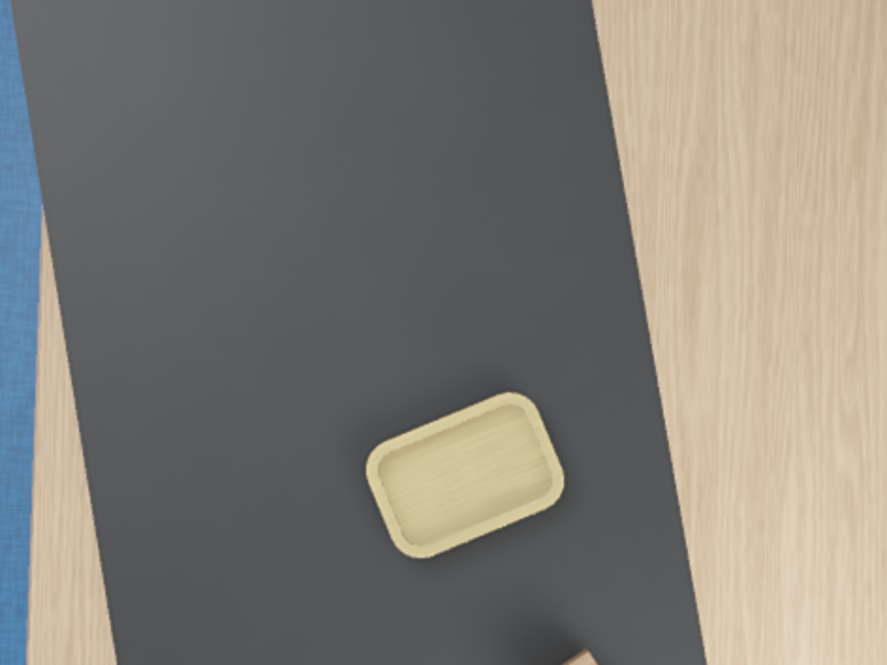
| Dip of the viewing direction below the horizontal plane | 84 degrees |
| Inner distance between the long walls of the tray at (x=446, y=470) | 56 mm |
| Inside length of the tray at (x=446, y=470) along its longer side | 90 mm |
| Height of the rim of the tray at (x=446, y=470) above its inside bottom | 8 mm |
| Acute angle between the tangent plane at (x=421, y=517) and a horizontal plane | 0 degrees |
